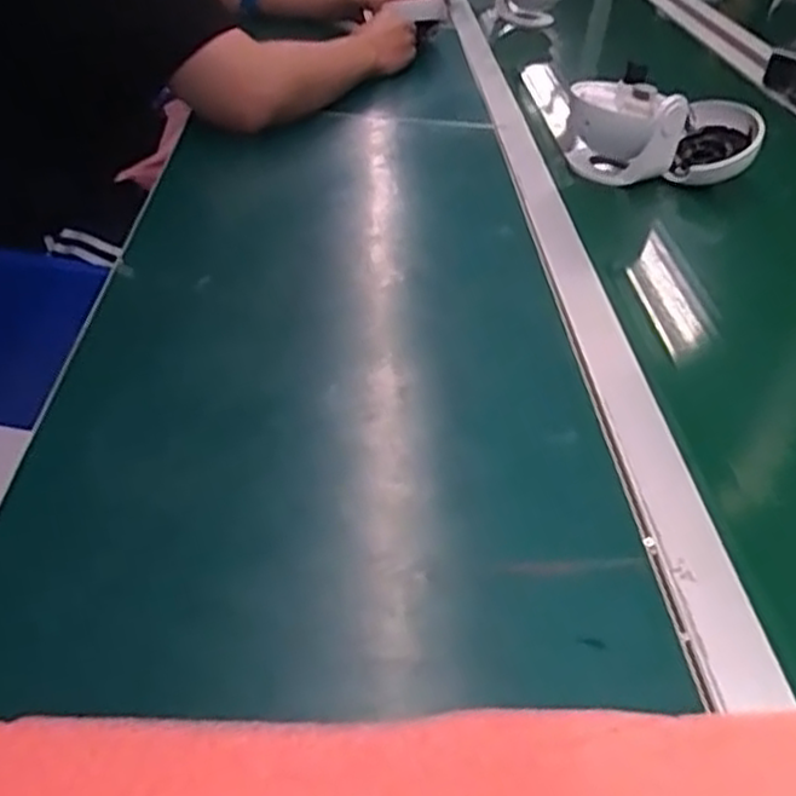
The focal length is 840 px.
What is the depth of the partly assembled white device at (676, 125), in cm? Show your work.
Edge pixels: (566, 122), (765, 135)
Physical size: about 21.1 cm
Size in pixels = sqrt((765 - 566)^2 + (135 - 122)^2) = 199 px
Distance = focal length * physical size / size in pixels = 840 * 21.1 / 199 = 89.1 cm
